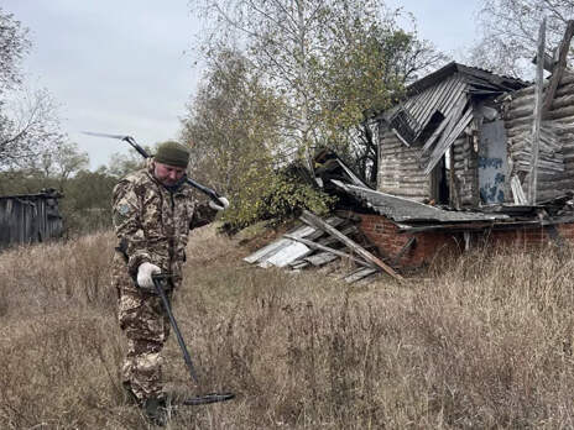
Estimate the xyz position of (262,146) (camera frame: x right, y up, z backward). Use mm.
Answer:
(-591, 1723, -11831)

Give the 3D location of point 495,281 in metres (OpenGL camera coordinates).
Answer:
(2.32, -0.74, -5.06)

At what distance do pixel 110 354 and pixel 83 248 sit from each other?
18.0 ft

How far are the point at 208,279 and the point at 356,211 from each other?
4300 mm

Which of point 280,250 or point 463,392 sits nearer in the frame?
point 463,392

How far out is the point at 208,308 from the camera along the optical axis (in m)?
5.89

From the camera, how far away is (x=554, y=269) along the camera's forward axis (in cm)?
502

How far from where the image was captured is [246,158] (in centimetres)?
1141

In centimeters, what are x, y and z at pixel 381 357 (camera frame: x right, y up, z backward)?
(70, -106, -343)

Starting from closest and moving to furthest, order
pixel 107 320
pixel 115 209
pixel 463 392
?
1. pixel 463 392
2. pixel 115 209
3. pixel 107 320

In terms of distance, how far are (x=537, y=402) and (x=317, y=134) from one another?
9973mm

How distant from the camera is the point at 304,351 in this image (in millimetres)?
3430

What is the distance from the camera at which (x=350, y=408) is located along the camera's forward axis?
9.32 feet

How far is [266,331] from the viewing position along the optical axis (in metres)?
4.21

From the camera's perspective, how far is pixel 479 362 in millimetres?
3101

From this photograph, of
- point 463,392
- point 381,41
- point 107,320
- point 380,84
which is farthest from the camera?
point 381,41

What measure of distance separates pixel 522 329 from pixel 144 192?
312 cm

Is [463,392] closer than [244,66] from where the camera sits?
Yes

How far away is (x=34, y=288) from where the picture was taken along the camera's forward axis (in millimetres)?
6991

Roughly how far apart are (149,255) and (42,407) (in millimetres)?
1141

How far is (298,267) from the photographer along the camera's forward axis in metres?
9.99

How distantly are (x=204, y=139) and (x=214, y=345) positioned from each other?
23016mm
